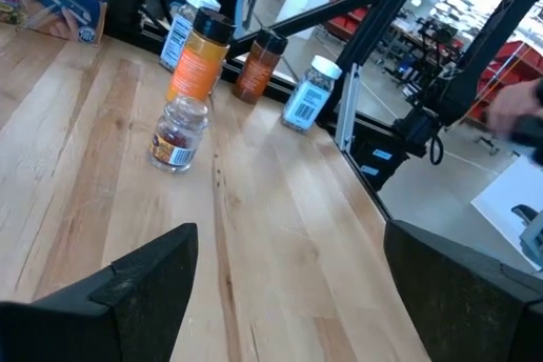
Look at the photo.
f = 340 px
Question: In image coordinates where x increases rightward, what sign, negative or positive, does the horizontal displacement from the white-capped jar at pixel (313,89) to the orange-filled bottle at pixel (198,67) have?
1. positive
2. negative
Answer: 2

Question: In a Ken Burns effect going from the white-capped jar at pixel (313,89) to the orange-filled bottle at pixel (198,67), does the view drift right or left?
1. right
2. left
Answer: 2

